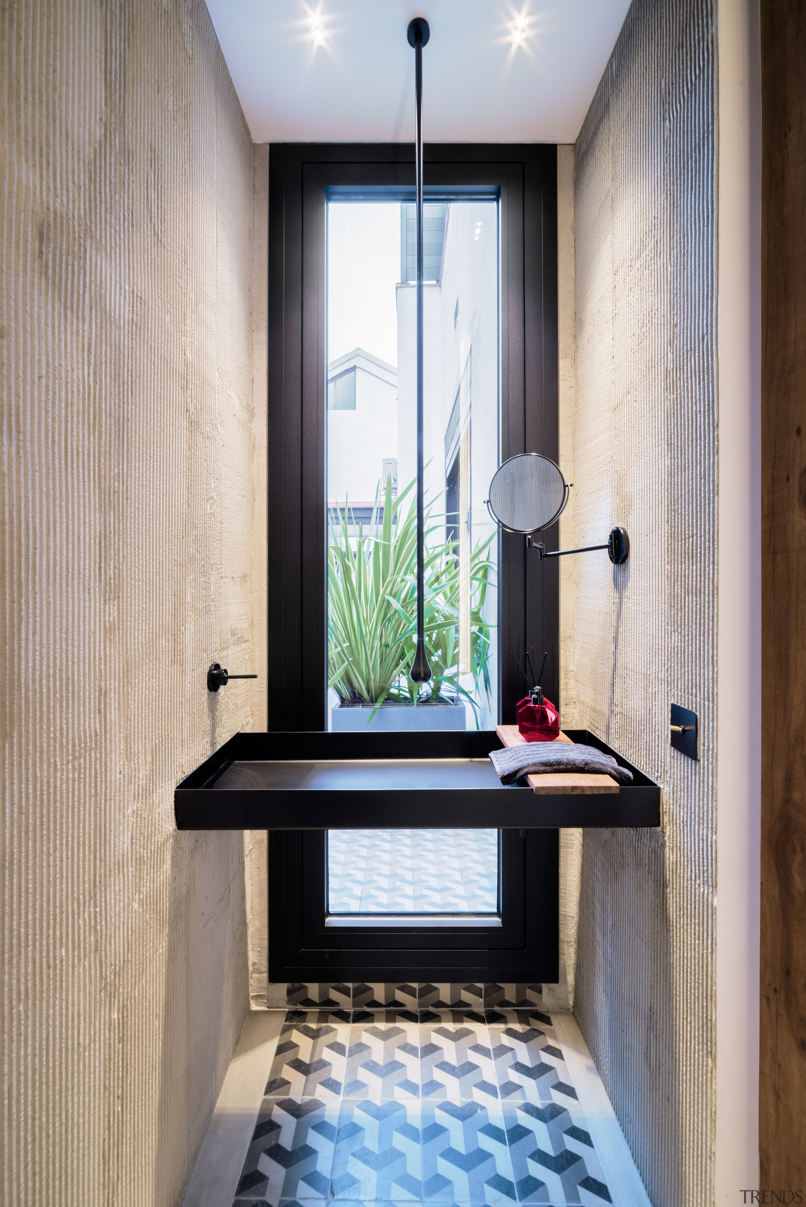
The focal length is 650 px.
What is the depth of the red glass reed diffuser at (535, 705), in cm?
158.9
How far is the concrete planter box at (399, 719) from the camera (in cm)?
190.6
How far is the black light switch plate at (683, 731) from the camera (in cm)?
113.4
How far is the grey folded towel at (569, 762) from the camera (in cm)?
132.7
